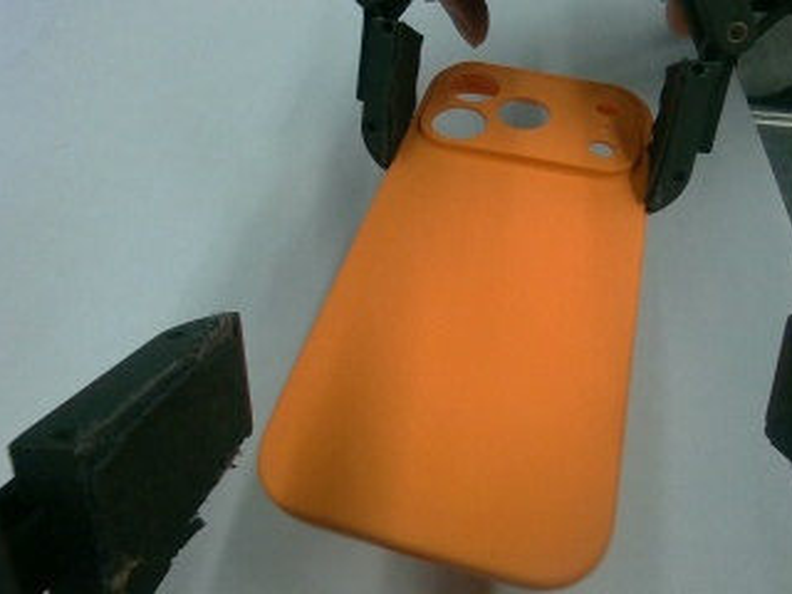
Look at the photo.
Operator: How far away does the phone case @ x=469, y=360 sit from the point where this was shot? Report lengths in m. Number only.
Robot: 0.120
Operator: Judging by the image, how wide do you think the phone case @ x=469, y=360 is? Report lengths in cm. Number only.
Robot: 7.2
